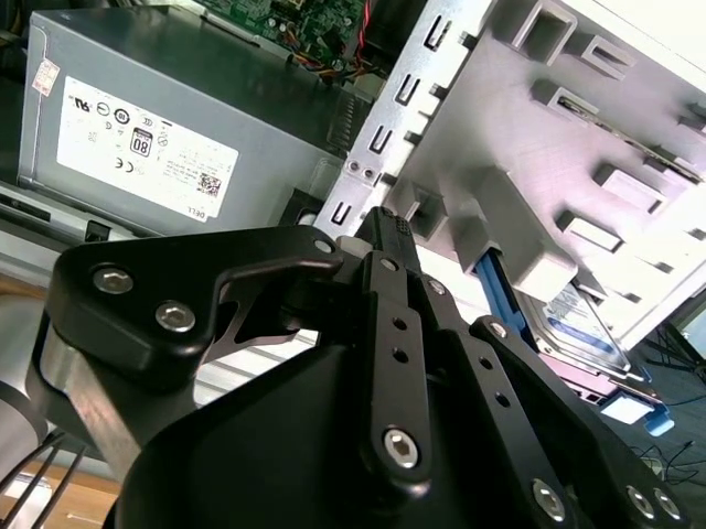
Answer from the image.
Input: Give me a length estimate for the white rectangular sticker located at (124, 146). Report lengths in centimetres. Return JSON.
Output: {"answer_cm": 7.7}
